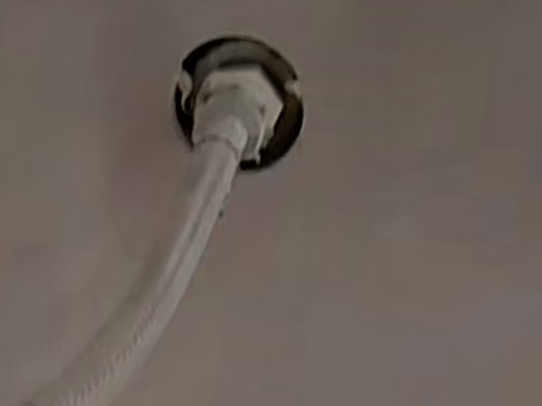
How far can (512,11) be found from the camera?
10.76 inches

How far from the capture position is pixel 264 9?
0.283 meters

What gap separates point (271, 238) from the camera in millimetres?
315

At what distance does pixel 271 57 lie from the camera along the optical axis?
0.294m

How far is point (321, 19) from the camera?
0.918ft

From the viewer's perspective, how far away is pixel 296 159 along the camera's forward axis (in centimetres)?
30.0

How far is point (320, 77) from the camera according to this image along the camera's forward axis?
28.5cm
